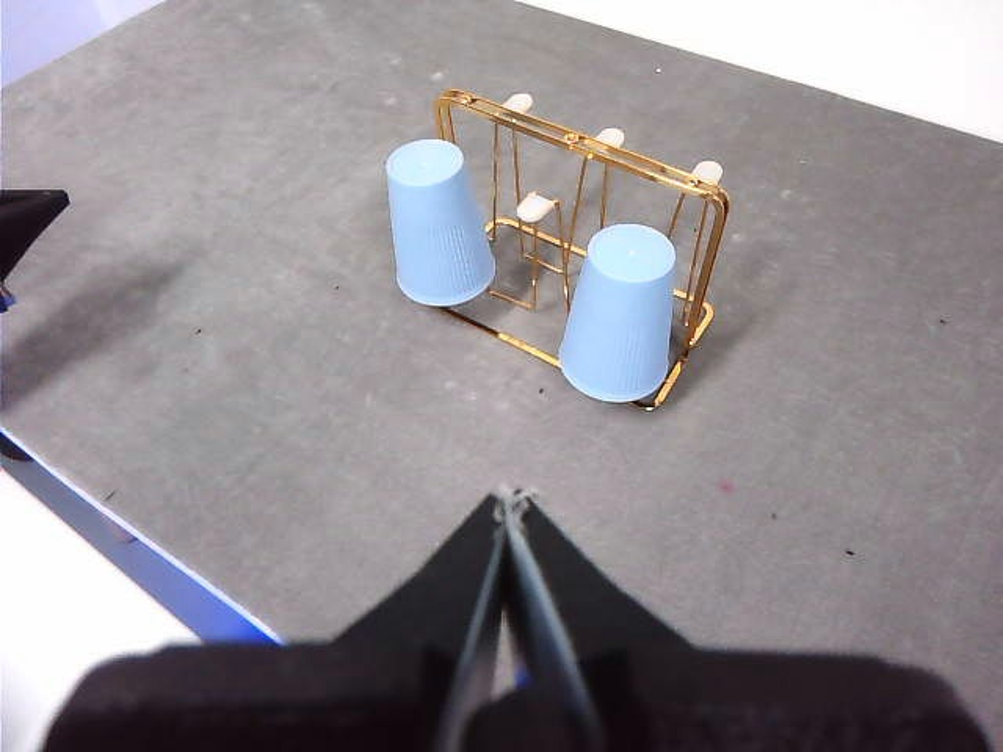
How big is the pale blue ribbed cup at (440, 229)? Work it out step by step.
True size ~ 12.2 cm
Edges: (431, 140), (449, 304)
Size in the image = sqrt((449 - 431)**2 + (304 - 140)**2) = 165 px
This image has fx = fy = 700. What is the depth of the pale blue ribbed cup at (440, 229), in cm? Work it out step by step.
Distance from the camera = focal length * true size / size in the image = 700 * 12.2 / 165 = 51.8 cm
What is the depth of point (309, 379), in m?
0.574
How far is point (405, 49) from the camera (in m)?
0.853
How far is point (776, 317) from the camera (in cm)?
60.4
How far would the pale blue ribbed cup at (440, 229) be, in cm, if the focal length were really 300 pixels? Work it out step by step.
Distance from the camera = focal length * true size / size in the image = 300 * 12.2 / 165 = 22.2 cm
